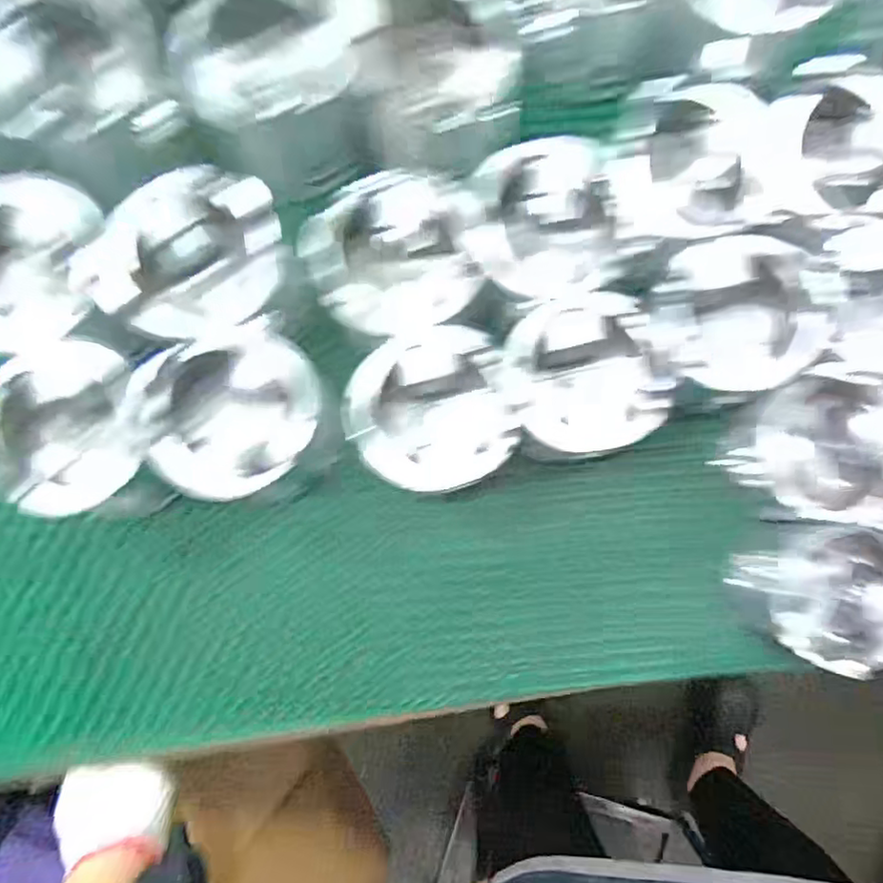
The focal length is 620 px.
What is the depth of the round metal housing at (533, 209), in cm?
38.6
